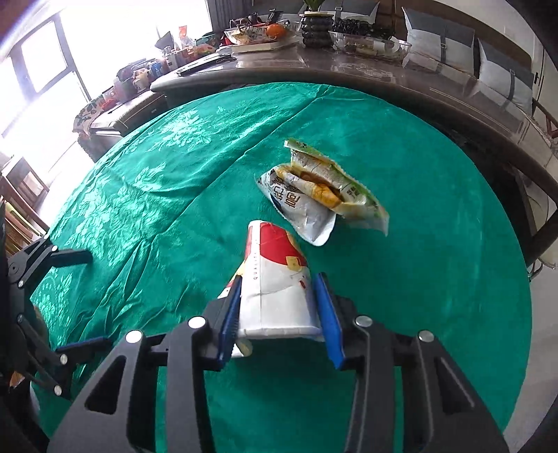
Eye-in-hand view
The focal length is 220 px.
Question: distance from camera to pixel (286, 412) in meters?
Answer: 0.089

Question: If I'm looking through this camera, how far away is pixel (183, 306) in meters?
Answer: 0.130

Question: Find the real distance, not the image one, between pixel (332, 136) and pixel (182, 227). In meters, please.
Answer: 0.179

Question: Pixel (182, 227) — depth in meters?
Answer: 0.168

Question: Find the distance between pixel (412, 306) and pixel (183, 306). In meters, please.
Answer: 0.152

